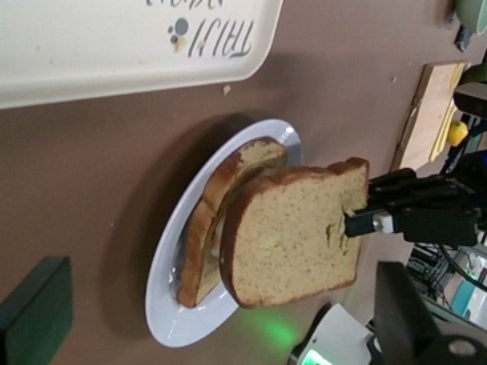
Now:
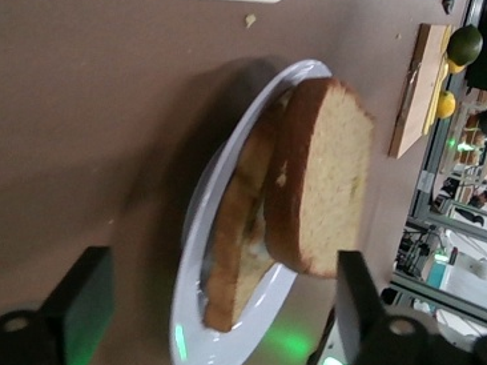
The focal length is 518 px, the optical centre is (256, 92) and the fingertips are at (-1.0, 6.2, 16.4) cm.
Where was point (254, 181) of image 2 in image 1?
[214, 207]
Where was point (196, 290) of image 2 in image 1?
[169, 276]
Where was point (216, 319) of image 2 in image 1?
[185, 298]
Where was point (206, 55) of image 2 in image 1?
[189, 116]
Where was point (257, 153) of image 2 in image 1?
[217, 187]
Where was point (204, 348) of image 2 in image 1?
[173, 317]
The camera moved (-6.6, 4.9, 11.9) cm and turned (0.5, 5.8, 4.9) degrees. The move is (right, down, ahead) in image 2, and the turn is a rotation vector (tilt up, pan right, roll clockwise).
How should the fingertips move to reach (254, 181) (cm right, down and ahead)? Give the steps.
Same point in image 1: (214, 207)
Lens distortion: small
Without the rotation = (214, 207) rotated by (-0.5, -5.8, -4.9) degrees = (171, 219)
Disparity in x = 171 - 254 = -83 px
Pixels from centre = 171 - 256 = -85 px
Depth = (focal length * move right - pixels from centre * move ahead) / disparity = (518 * (-6.6) - (-85) * 11.9) / (-83) = (-3418.8 - (-1011.5)) / (-83) = -2407.3 / (-83) = 29.0 cm
Right of the camera = (x - centre x) * depth / focal length = (254 - 256) * 29.0 / 518 = -0.1 cm
Down from the camera = (y - centre y) * depth / focal length = (181 - 92) * 29.0 / 518 = 5.0 cm
From the fingertips = (right, down, depth) - fingertips = (-0.1, 5.0, 29.0) - (-1.0, 6.2, 16.4) = (0.9, -1.2, 12.6) cm
Between the fingers? no
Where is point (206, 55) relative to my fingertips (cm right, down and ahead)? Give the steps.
Same point in image 1: (189, 116)
Lens distortion: small
Without the rotation = (189, 116) rotated by (-0.5, -5.8, -4.9) degrees = (137, 129)
Disparity in y = 129 - 55 = 74 px
Pixels from centre = 129 - 92 = 37 px
Depth = (focal length * move down - pixels from centre * move ahead) / disparity = (518 * 4.9 - 37 * 11.9) / 74 = (2538.2 - 440.3) / 74 = 2097.9 / 74 = 28.4 cm
Right of the camera = (x - centre x) * depth / focal length = (206 - 256) * 28.4 / 518 = -2.7 cm
Down from the camera = (y - centre y) * depth / focal length = (55 - 92) * 28.4 / 518 = -2.0 cm
From the fingertips = (right, down, depth) - fingertips = (-2.7, -2.0, 28.4) - (-1.0, 6.2, 16.4) = (-1.7, -8.2, 12.0) cm
Between the fingers? no
